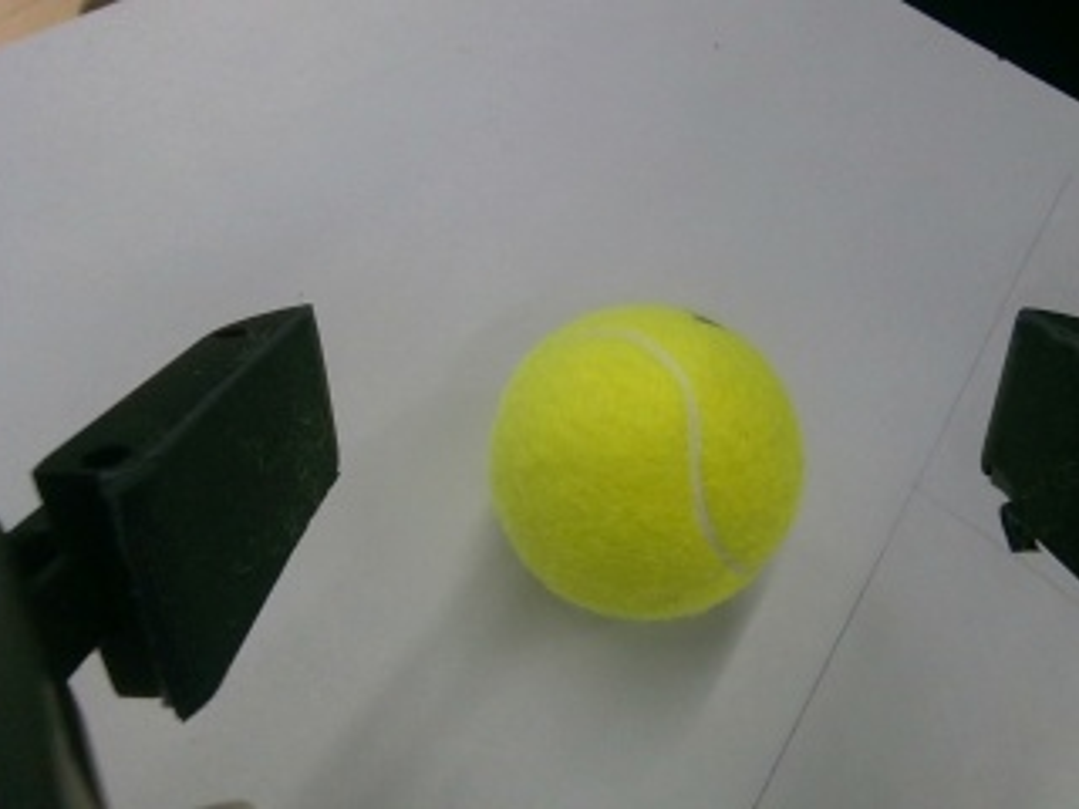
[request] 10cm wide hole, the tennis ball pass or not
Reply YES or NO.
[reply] YES
